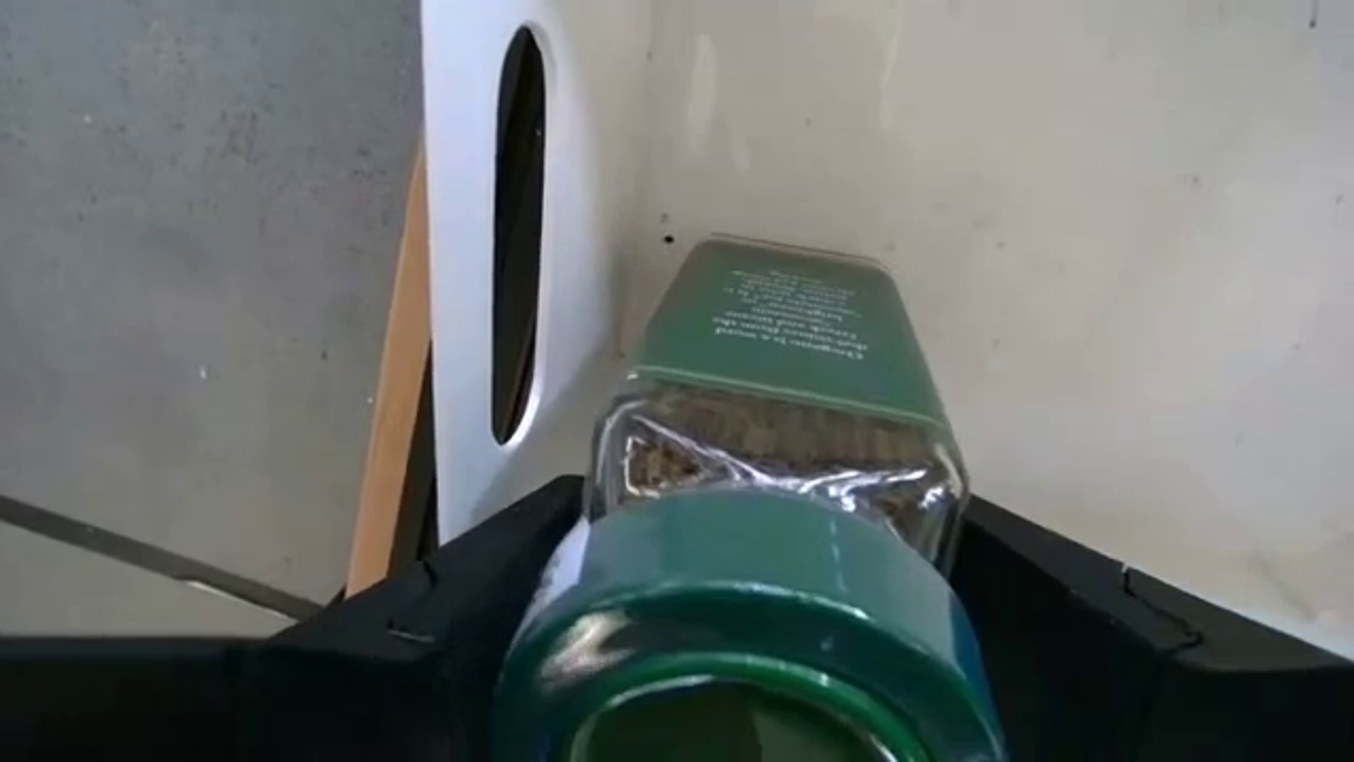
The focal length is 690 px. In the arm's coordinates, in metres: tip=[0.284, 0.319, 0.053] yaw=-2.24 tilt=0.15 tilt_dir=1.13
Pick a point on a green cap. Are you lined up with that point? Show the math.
Green cap: at (762, 564)
Where the gripper would land: (762, 386)
Offset right in the picture ≈ 0.004 m
Offset up in the picture ≈ 0.021 m (as if seen from straight overhead; perspective puts the point's pixel below the landing spot)
Picture right, in the arm's axes = (cos(yaw), sin(yaw)) = (cos(-2.24), sin(-2.24)) = (-0.620, -0.784)
Picture up, in the arm's axes = (-sin(yaw), cos(yaw)) = (0.784, -0.620)
Move = offset right * picture right + offset up * picture up = 0.004 * (-0.620, -0.784) + 0.021 * (0.784, -0.620) = (0.014, -0.016) m
Target = tip + move = (0.284, 0.319) + (0.014, -0.016) = (0.298, 0.303) m
Length of the move = sqrt(0.014^2 + (-0.016)^2) = 0.021 m
Lined up (within 0.02 m)? 0.021 >= 0.02, so no
